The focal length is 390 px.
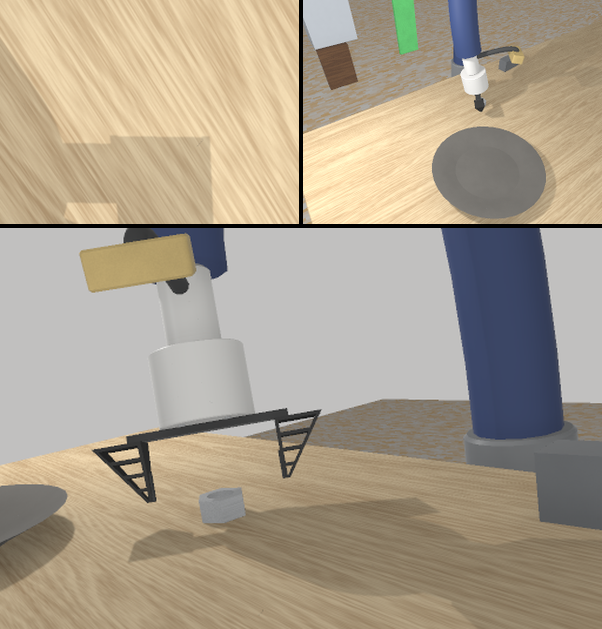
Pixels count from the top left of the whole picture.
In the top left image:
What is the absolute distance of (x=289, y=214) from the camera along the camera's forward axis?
0.579ft

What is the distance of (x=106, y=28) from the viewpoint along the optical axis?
6.51 inches

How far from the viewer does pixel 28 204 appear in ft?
0.532

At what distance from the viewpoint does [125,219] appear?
168mm

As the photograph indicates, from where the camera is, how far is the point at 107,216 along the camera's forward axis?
0.547 feet

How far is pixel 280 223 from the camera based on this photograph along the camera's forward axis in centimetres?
17.6
